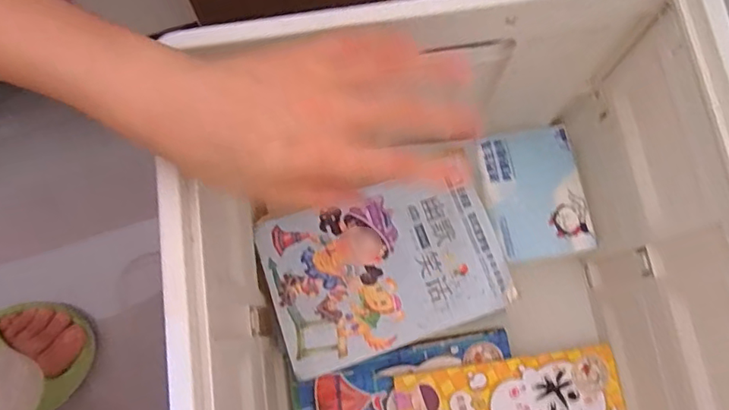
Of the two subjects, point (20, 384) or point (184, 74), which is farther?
point (20, 384)

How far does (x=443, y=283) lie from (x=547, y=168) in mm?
159

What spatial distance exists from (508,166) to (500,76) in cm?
13.2

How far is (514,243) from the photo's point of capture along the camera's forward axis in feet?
1.683

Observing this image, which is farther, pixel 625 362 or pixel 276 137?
pixel 625 362

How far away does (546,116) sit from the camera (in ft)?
1.701

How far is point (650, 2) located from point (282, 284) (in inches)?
13.88

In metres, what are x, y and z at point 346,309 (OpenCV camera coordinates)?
(-0.016, 0.092, 0.472)

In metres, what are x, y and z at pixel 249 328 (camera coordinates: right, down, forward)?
(-0.089, 0.096, 0.416)

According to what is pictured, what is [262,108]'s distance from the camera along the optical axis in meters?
0.272

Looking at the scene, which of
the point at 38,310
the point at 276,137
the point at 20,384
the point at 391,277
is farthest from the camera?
the point at 38,310

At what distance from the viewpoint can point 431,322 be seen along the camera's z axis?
1.524ft

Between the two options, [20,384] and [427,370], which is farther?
[427,370]

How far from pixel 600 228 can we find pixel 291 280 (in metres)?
0.293

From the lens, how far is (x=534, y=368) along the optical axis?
0.508 meters

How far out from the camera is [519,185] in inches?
20.61

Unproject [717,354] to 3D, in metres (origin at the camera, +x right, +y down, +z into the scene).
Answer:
(0.235, 0.100, 0.356)

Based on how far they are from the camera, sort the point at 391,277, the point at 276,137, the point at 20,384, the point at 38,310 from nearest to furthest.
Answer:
the point at 276,137
the point at 20,384
the point at 391,277
the point at 38,310

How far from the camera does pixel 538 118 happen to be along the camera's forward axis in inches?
20.51

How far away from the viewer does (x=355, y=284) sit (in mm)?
479

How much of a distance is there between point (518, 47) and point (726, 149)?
0.145 metres

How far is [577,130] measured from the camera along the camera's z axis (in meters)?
0.514

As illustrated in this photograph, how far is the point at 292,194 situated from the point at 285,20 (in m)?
0.107
